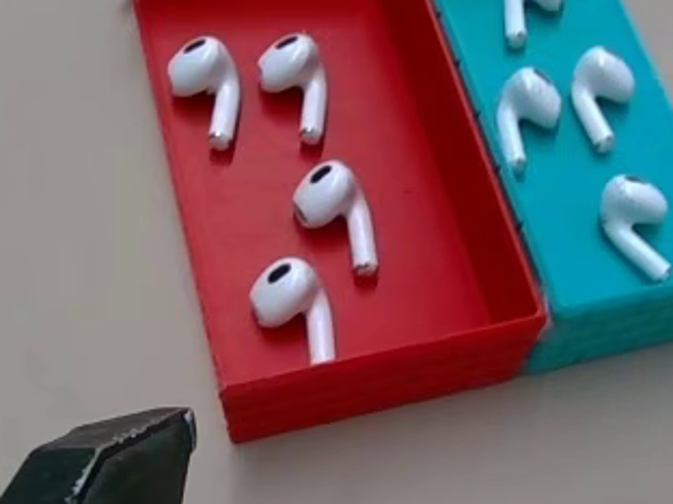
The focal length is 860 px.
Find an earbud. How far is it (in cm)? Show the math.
Location: (203, 67)
Endpoints: (182, 47), (236, 120)
Apparent size = √((236 - 182)² + (120 - 47)²) = 91 px
Physical size ≈ 2.3 cm
Depth = focal length · physical size / apparent size = 860 · 2.3 / 91 = 21.7 cm
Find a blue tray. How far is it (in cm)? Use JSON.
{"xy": [568, 184], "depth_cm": 23.5}
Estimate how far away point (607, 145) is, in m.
0.238
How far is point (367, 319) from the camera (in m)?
0.211
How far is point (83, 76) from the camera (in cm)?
23.4
